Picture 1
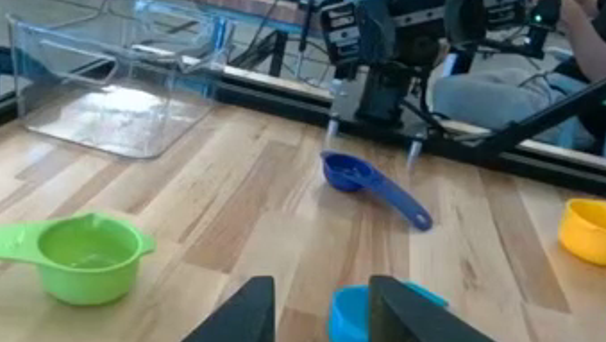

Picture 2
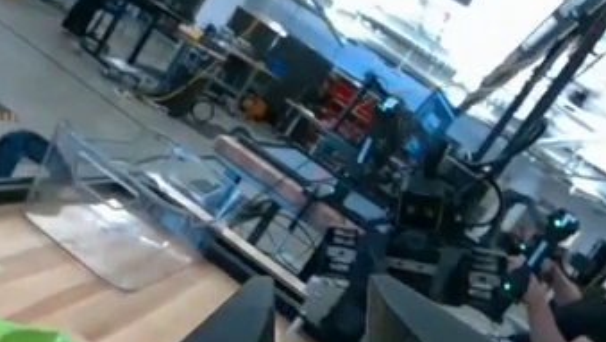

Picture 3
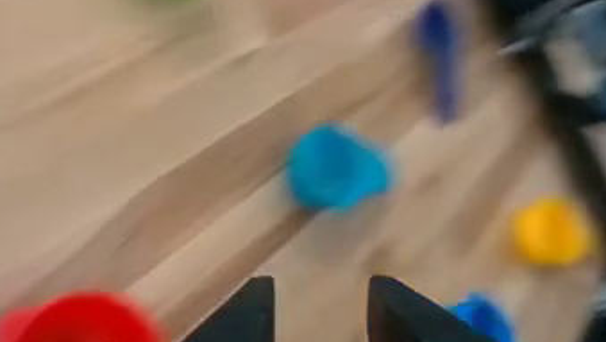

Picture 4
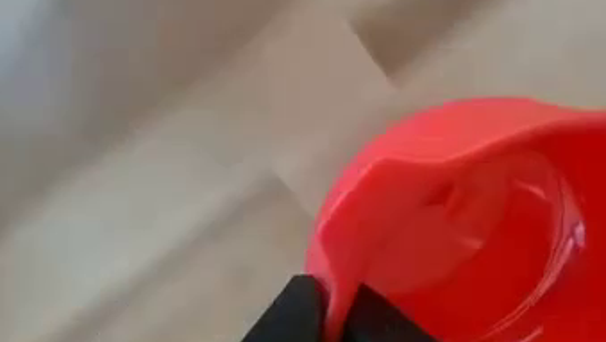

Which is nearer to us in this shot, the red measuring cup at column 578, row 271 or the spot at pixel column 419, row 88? the red measuring cup at column 578, row 271
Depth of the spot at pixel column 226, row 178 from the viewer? 6.4 inches
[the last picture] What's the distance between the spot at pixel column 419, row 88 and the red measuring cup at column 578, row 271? 2.4 inches
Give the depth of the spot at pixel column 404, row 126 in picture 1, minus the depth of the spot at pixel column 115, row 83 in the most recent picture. 23.6 inches
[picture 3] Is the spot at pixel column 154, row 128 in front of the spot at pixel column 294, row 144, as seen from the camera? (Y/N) Y
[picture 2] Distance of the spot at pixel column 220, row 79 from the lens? 192.3 inches
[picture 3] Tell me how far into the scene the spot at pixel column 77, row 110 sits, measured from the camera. 13.3 inches
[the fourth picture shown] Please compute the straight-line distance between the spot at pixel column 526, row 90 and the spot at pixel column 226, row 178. 3.4 inches
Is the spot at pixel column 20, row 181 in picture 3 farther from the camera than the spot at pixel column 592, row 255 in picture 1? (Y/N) N
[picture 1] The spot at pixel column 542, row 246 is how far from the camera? 22.3 inches
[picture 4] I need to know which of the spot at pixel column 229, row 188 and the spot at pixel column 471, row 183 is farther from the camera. the spot at pixel column 229, row 188
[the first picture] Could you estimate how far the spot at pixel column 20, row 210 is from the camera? 16.9 inches
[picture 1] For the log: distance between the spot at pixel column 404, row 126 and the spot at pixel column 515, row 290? 12.5 inches
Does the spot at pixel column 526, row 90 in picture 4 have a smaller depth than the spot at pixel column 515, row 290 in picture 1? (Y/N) Y
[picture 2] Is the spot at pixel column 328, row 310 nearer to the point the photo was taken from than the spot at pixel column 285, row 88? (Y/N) Y
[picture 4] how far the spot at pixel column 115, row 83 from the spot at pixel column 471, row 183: 3.7 inches
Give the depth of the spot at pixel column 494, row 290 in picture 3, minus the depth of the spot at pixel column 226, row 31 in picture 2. -170.2 inches
